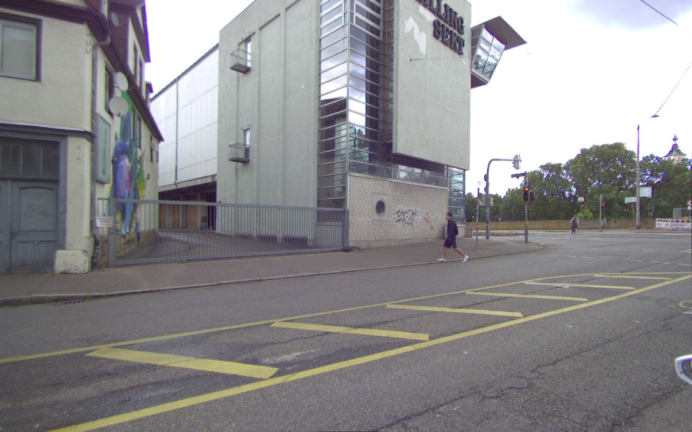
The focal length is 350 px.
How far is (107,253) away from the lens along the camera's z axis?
10416 millimetres

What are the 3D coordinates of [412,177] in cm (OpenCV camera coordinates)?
(400, -249, 2212)

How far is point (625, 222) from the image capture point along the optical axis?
41.6 m

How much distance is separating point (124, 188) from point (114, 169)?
6.27 ft

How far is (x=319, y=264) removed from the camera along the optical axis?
38.0 feet

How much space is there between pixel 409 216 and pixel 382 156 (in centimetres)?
387

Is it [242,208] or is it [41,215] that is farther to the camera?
[242,208]

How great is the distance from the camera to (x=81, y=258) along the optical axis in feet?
30.6

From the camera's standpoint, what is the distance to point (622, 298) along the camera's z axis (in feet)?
21.5

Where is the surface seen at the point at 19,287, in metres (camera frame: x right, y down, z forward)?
(-6.77, 1.36, 7.31)

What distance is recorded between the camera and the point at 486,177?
86.4ft

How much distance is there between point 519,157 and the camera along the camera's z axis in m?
31.2

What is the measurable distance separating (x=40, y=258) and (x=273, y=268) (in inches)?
236

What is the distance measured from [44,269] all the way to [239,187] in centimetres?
1623

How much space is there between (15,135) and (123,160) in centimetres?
525

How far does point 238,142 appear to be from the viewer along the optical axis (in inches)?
993

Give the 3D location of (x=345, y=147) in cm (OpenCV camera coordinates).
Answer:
(-17, -340, 1752)

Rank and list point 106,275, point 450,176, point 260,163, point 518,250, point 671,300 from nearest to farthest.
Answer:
point 671,300 < point 106,275 < point 518,250 < point 260,163 < point 450,176

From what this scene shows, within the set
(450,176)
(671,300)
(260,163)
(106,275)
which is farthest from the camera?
(450,176)

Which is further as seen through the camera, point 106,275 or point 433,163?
point 433,163

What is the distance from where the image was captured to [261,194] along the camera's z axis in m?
23.0

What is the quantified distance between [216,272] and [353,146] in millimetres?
10352

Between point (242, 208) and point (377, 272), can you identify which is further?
point (242, 208)
